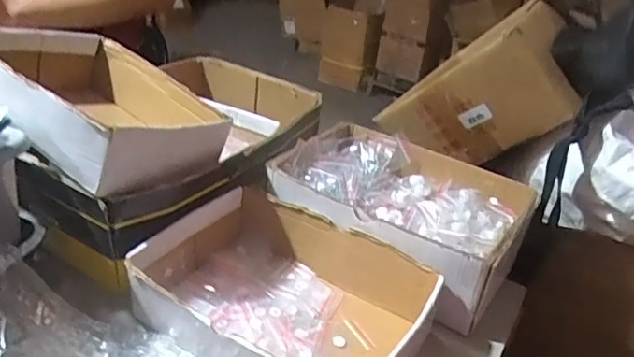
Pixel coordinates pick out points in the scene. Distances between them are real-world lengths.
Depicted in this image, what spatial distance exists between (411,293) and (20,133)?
0.378 m

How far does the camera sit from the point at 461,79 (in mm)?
659

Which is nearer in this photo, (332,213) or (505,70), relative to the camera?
(332,213)

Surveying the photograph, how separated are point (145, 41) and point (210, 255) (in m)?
0.679

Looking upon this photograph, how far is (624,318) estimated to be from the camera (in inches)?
25.00

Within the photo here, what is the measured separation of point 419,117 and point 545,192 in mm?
194

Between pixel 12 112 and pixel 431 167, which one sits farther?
pixel 431 167

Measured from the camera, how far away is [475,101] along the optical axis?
2.289ft

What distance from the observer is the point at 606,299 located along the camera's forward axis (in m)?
0.629

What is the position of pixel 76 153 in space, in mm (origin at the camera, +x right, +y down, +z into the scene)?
(-204, -21, 463)

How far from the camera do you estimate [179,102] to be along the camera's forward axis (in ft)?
1.974

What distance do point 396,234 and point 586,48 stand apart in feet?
1.062

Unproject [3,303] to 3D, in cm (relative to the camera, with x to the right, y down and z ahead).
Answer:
(-23.3, 9.3, 40.5)

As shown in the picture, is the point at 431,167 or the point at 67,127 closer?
the point at 67,127

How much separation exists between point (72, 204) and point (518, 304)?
18.14 inches

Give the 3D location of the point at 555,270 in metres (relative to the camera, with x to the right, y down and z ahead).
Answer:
(0.274, 0.106, 0.626)

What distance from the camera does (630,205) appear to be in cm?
52.2

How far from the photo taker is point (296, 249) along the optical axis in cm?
57.7

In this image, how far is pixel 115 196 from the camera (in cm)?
47.2

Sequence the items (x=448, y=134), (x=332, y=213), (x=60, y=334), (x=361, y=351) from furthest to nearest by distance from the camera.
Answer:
(x=448, y=134) → (x=332, y=213) → (x=361, y=351) → (x=60, y=334)

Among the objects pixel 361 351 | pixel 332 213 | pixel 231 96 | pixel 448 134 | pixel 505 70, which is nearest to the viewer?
pixel 361 351

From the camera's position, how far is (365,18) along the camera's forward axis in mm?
2864

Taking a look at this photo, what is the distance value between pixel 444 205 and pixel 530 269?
0.141 metres
